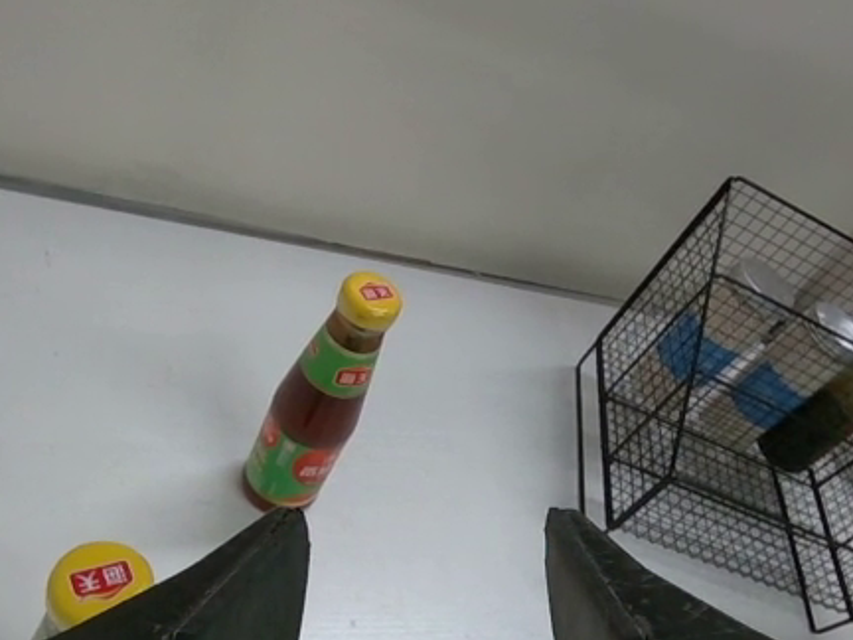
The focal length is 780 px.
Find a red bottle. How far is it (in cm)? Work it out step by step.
Position in the image: (316, 405)
Edge pixels: (286, 377), (361, 409)
Span in pixels = sqrt((361 - 286)**2 + (409 - 377)**2) = 82 px
Real span ~ 4.6 cm
Depth = focal length * real span / span in pixels = 780 * 4.6 / 82 = 43.8 cm
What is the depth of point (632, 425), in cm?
73.5
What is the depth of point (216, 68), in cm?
57.2
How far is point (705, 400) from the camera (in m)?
0.703
